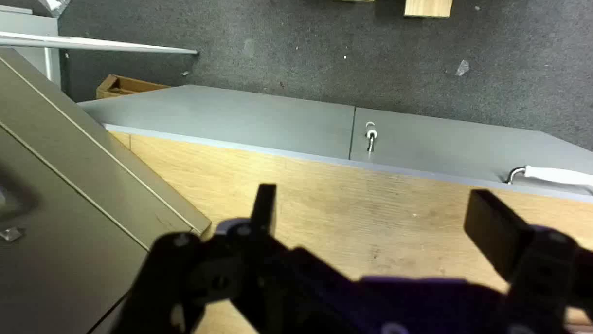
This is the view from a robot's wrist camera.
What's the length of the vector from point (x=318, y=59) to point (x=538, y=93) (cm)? 74 cm.
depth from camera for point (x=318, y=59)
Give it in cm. 126 cm.
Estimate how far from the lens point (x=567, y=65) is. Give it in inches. 46 in.
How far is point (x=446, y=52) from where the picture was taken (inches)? 47 in.
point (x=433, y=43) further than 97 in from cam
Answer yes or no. No.
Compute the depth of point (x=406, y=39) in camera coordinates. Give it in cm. 120 cm.
